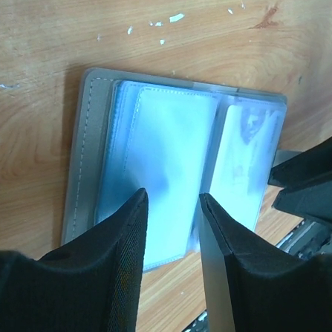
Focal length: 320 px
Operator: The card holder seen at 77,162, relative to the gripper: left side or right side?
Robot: I'd say left.
